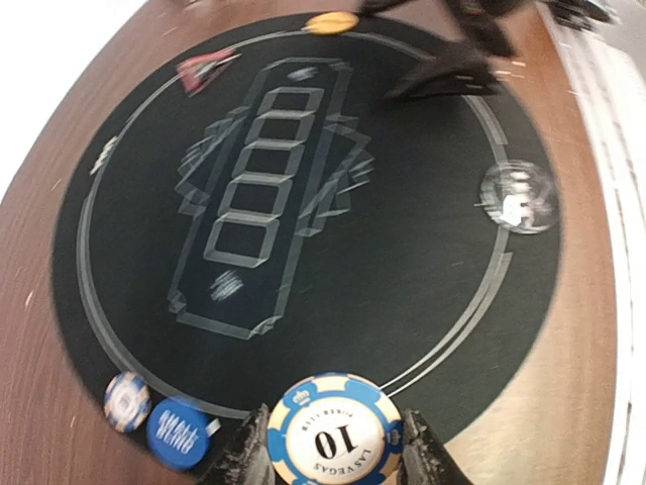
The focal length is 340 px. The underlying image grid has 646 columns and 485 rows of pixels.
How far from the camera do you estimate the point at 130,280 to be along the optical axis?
0.243m

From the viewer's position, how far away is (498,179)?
24.0 cm

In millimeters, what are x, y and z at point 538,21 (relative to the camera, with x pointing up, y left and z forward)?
(312, -279, 329)

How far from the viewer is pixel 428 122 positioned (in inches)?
10.53

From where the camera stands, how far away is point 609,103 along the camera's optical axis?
0.873ft

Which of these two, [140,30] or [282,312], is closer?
[282,312]

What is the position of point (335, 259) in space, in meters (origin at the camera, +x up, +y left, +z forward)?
(-0.004, -0.002, 0.231)

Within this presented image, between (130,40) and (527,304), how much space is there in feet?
2.062

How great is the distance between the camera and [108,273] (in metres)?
0.248

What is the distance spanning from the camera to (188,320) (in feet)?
0.738

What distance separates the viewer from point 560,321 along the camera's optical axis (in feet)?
0.648

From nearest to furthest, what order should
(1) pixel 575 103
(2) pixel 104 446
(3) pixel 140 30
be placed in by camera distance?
(2) pixel 104 446 → (1) pixel 575 103 → (3) pixel 140 30

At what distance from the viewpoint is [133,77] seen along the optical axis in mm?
360

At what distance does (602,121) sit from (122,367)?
19.42 inches

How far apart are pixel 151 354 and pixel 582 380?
30.8 cm

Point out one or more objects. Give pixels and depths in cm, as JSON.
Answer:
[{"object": "flat blue disc", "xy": [180, 432], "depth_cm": 19.1}, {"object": "round black felt mat", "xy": [423, 253], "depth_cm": 22.5}, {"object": "blue-and-white striped poker chip", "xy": [333, 435], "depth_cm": 8.6}]

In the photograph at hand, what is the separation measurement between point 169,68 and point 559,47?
488 mm

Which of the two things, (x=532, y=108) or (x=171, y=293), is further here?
(x=532, y=108)
